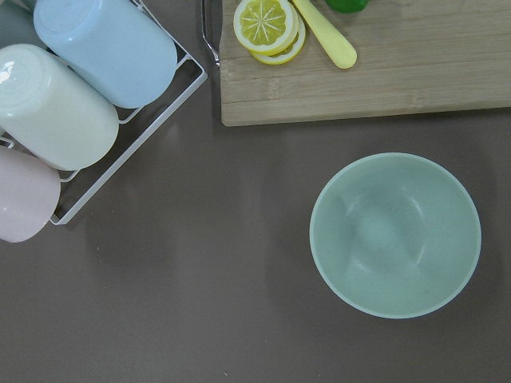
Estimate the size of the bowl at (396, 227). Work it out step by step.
True size ≈ 13.7 cm
Edge pixels: (310, 235), (481, 235)
Apparent size = 481 − 310 = 171 px
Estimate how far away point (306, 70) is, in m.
0.366
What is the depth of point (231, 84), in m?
0.375
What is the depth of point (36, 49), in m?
0.250
